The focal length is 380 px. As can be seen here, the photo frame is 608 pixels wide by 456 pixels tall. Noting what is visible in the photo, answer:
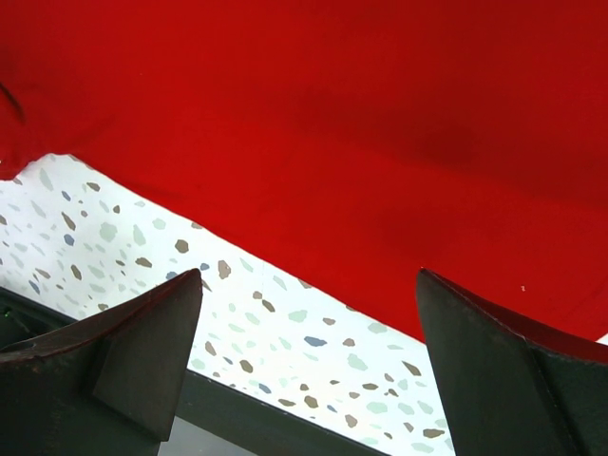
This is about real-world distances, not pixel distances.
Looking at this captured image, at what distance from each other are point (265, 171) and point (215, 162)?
36mm

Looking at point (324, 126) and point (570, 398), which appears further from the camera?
point (324, 126)

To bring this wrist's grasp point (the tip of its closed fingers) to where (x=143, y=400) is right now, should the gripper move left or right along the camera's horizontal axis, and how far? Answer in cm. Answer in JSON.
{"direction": "left", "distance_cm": 4.3}

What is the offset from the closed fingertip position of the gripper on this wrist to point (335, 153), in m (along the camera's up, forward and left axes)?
(0.063, 0.059, -0.015)

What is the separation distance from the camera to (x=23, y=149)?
11.74 inches

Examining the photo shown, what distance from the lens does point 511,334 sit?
0.269 ft

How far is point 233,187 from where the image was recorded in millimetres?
247

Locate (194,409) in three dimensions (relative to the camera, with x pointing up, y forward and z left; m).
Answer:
(-0.212, 0.446, 0.141)

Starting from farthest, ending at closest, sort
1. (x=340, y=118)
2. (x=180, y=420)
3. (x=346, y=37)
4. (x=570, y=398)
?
(x=180, y=420) → (x=340, y=118) → (x=346, y=37) → (x=570, y=398)

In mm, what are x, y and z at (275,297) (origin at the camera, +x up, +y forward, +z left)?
(-50, 293, 29)

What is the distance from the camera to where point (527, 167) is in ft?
0.577

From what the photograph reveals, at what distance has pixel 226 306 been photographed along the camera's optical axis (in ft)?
1.058

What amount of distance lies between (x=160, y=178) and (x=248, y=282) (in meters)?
0.102

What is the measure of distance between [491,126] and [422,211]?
2.21 inches

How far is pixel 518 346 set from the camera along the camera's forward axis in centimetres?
7.6

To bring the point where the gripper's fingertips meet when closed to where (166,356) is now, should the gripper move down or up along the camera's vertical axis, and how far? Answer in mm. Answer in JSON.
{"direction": "down", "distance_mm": 19}

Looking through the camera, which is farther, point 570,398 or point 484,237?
point 484,237

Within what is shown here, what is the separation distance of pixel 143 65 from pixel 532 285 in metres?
0.258

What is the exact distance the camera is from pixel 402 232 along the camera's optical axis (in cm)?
21.9

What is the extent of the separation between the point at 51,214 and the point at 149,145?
16.6 cm

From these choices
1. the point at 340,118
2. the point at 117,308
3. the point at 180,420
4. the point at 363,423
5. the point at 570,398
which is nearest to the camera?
the point at 570,398

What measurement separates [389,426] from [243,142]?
0.273 m

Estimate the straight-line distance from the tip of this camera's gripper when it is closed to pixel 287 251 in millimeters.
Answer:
112

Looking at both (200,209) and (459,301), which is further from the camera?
(200,209)

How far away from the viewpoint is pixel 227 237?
0.897ft

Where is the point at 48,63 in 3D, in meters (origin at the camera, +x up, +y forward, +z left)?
(0.114, 0.245, 0.175)

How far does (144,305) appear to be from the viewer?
103 mm
